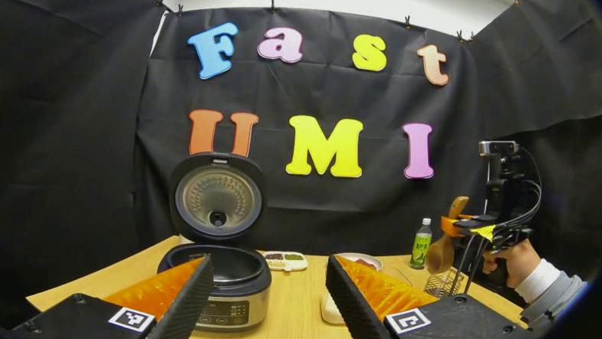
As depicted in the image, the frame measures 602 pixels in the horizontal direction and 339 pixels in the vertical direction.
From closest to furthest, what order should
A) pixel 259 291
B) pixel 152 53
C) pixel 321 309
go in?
1. pixel 259 291
2. pixel 321 309
3. pixel 152 53

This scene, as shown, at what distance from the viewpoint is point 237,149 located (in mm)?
1044

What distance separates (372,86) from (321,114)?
30.8 cm

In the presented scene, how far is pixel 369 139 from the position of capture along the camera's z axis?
3.606ft

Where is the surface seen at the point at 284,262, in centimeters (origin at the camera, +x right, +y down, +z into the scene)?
(-5.4, 37.2, 80.1)

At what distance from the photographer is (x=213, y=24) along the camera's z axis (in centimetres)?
100.6

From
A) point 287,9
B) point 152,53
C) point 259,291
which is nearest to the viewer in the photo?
point 259,291

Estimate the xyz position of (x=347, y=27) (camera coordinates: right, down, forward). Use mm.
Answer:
(264, -841, 1071)

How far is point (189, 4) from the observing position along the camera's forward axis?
100.7cm

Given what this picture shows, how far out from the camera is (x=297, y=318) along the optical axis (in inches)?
18.11

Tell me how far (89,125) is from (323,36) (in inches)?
46.37

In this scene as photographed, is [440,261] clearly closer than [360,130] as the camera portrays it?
Yes

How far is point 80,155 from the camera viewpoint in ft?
2.158

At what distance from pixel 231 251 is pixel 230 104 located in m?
0.775

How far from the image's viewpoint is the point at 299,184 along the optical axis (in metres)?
1.074

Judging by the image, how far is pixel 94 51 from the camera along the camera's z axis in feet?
1.997

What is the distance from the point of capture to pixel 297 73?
1073mm

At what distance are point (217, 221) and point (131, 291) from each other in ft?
1.522

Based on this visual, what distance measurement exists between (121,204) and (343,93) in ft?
3.891

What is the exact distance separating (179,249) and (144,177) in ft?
2.275

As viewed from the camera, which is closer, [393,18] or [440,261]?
[440,261]

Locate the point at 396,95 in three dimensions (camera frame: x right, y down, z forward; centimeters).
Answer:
(47.6, -40.5, 109.5)

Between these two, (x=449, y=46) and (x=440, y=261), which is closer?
(x=440, y=261)
